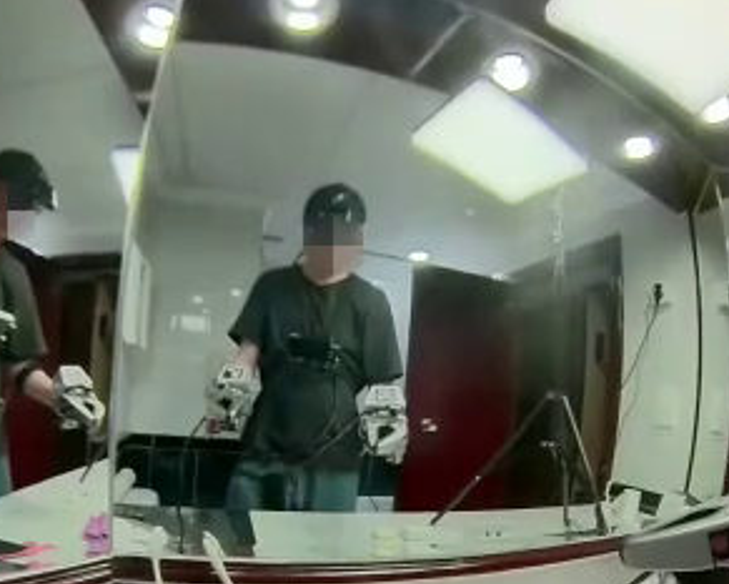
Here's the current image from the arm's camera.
[request] From the camera, how far is the spot at pixel (x=397, y=76)? Answer in a sentence.
[reply] In this image, the depth of the spot at pixel (x=397, y=76) is roughly 101 centimetres.
[request] the spot at pixel (x=274, y=126) or the spot at pixel (x=434, y=344) nearer to camera
Answer in a sentence.
[reply] Of the spot at pixel (x=274, y=126) and the spot at pixel (x=434, y=344), the shallower in depth is the spot at pixel (x=274, y=126).
[request] Find the real distance, not the image one, between the spot at pixel (x=191, y=116) and the spot at pixel (x=274, y=126). Answer in a sentence.
[reply] Measured in 3D, the distance from the spot at pixel (x=191, y=116) to the spot at pixel (x=274, y=126) is 32 centimetres.
[request] So how far away from us is the spot at pixel (x=499, y=577) in this picture? Answer in a sentence.
[reply] The spot at pixel (x=499, y=577) sits 49 centimetres from the camera.
